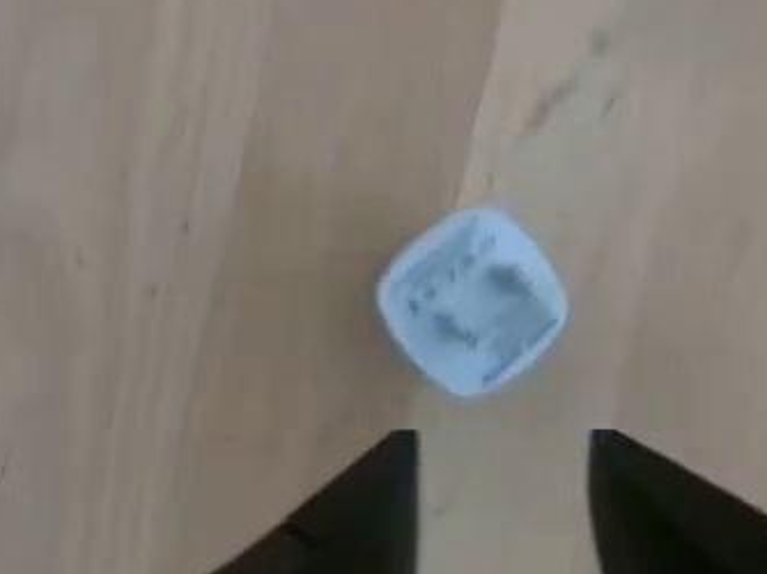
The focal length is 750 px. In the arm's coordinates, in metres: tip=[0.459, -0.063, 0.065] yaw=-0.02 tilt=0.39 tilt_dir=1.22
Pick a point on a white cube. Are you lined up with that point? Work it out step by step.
White cube: pixel (474, 304)
Going straight down, the gripper lands at: (449, 421)
Error right in the image ≈ 0.000 m
Error up in the image ≈ 0.025 m
Image right, in the arm's axes = (cos(yaw), sin(yaw)) = (cos(-0.02), sin(-0.02)) = (1.000, -0.020)
Image up, in the arm's axes = (-sin(yaw), cos(yaw)) = (0.020, 1.000)
Move = error right × image right + error up × image up = 0.000 × (1.000, -0.020) + 0.025 × (0.020, 1.000) = (0.001, 0.025) m
Goal = tip + move = (0.459, -0.063) + (0.001, 0.025) = (0.460, -0.038) m
Length of the move = √(0.001² + 0.025²) = 0.025 m
Lined up (within 0.02 m)? 0.025 ≥ 0.02, so no
